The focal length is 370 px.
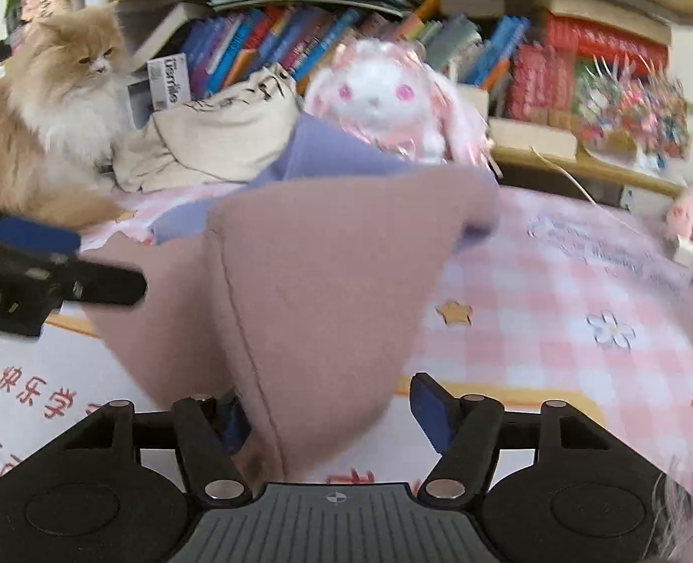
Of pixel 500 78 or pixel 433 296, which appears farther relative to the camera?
pixel 500 78

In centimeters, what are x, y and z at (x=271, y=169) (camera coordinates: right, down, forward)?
(-8.7, -13.3, 42.4)

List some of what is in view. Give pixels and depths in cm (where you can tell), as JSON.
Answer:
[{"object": "brown-and-lilac sweater", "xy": [316, 278]}, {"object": "cat", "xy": [40, 117], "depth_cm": 32.0}, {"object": "smooth checked tablecloth", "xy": [548, 308], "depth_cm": 25.6}, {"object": "fluffy plush rabbit", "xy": [377, 92], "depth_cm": 35.4}]

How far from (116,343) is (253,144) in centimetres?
32.8

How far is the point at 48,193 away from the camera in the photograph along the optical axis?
36.2cm

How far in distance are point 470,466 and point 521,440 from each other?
2.6 cm

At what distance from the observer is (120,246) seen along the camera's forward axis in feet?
1.14

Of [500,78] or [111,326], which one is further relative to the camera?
[500,78]

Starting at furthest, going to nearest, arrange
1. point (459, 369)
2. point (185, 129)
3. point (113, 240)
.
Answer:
point (185, 129) > point (113, 240) > point (459, 369)

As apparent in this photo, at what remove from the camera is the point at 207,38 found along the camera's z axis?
0.50m

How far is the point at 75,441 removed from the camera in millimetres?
62

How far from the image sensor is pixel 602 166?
1.338ft

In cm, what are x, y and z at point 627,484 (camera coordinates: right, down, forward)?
(5.2, 3.6, 4.7)

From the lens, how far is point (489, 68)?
425 millimetres

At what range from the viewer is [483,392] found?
0.20m

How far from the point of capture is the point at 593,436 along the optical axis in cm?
6.9

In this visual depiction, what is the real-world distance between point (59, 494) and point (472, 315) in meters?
0.25

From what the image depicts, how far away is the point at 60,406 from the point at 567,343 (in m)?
0.35
